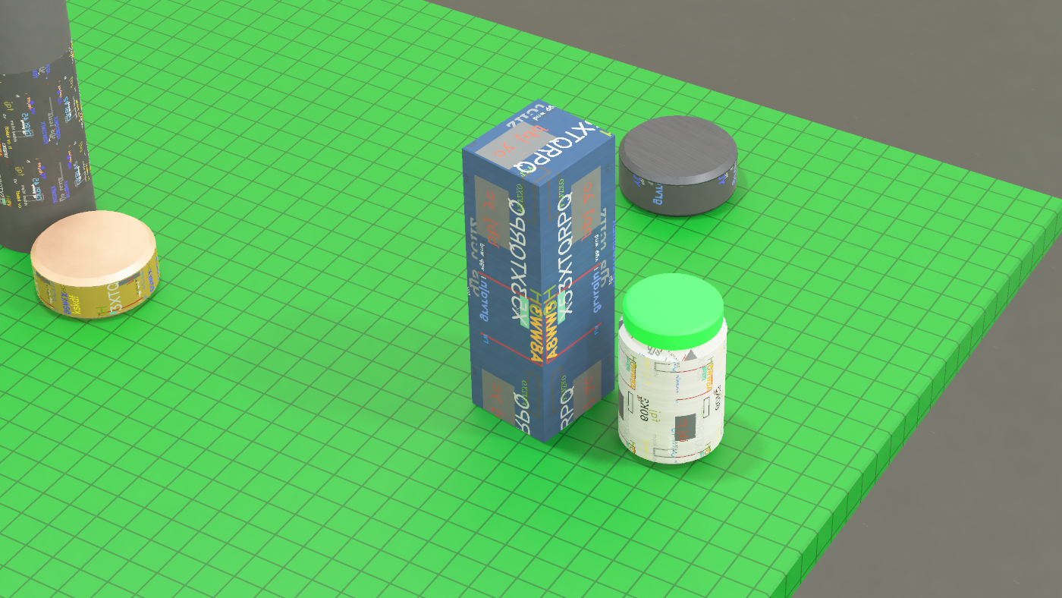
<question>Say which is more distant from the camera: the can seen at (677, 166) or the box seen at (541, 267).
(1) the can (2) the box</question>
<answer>1</answer>
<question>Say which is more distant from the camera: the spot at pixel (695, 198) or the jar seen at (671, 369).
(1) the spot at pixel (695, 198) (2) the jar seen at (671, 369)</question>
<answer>1</answer>
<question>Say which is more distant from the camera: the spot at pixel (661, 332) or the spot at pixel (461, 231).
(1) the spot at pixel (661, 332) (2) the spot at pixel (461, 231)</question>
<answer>2</answer>
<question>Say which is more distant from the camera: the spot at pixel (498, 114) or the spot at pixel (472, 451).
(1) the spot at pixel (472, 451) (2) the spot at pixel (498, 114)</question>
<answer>2</answer>
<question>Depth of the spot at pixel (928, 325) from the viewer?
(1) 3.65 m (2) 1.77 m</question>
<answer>2</answer>
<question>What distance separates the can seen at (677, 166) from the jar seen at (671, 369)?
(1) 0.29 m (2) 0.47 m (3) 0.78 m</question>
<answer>1</answer>
